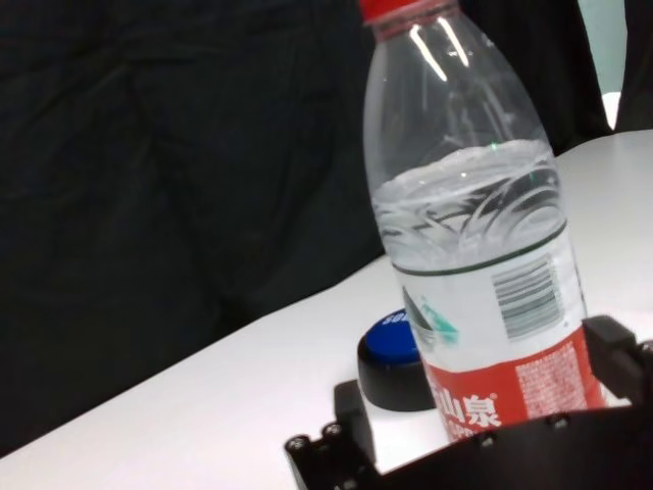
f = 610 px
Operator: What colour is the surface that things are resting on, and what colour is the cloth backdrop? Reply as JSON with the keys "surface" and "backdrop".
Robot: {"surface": "white", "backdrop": "black"}
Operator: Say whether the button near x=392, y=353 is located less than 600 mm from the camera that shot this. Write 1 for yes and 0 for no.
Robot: 1
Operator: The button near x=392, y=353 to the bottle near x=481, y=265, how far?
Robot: 174 mm.
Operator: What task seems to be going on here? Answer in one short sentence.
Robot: A gripper seems to be grasping or positioning itself around a plastic water bottle.
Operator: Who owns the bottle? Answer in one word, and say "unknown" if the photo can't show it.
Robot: Unknown
